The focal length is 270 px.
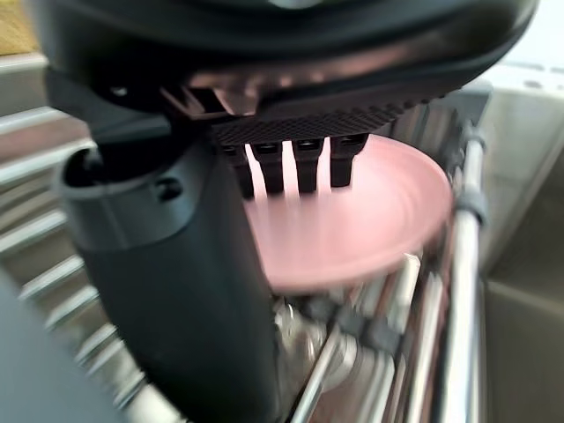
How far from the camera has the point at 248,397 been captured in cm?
7.4

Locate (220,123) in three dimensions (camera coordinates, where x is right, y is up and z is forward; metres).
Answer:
(-0.015, 0.021, 0.061)

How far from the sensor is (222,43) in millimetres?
41

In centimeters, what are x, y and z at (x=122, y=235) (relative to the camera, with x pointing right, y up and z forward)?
(-2.9, -0.4, 4.6)

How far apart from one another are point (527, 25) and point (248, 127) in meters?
0.06

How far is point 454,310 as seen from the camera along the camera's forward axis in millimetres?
113

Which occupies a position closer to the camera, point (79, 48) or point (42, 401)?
point (79, 48)

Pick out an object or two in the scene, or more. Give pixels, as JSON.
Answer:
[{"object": "pink dish", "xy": [370, 217]}]

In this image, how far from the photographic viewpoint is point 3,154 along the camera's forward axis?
0.17 meters

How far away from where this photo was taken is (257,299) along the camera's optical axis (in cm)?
7.0

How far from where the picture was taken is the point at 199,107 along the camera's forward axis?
54 millimetres

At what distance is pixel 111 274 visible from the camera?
0.162 ft

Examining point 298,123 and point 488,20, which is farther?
point 298,123

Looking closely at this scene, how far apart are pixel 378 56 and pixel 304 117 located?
0.069 ft

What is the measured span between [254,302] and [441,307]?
0.475 feet

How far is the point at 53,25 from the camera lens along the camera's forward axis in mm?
39

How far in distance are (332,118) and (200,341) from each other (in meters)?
0.06

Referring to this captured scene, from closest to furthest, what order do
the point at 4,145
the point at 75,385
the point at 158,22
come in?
1. the point at 158,22
2. the point at 75,385
3. the point at 4,145
